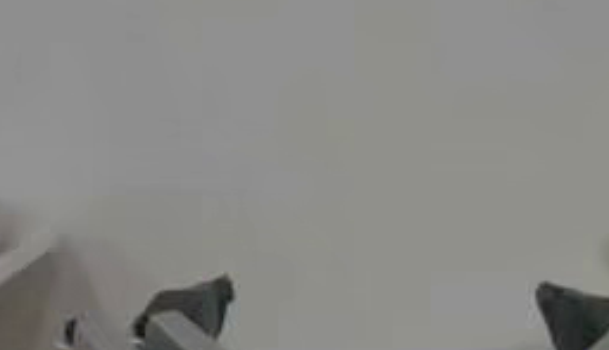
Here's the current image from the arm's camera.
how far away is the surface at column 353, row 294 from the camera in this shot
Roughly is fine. 30 inches.
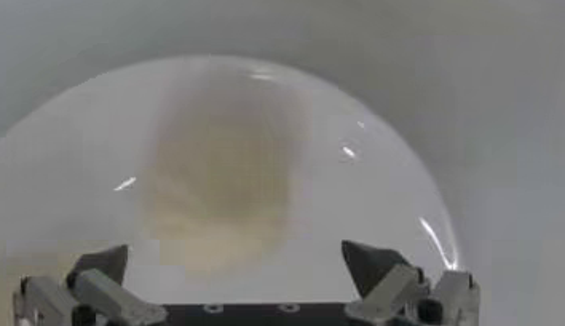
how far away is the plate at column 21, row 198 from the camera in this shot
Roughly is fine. 10 inches.
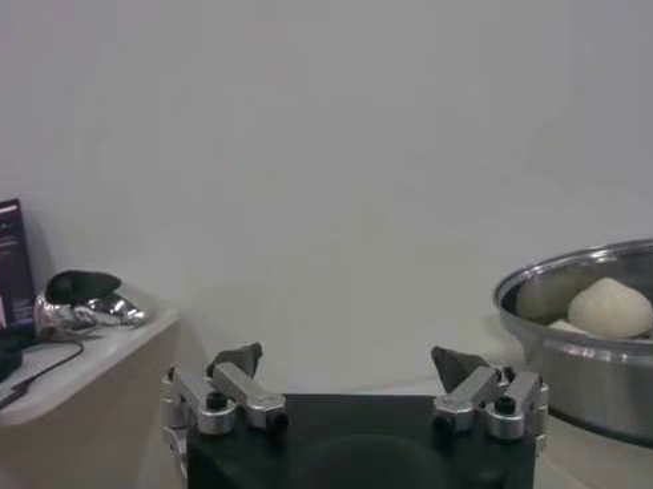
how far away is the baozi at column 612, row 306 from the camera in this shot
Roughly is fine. 17 inches.
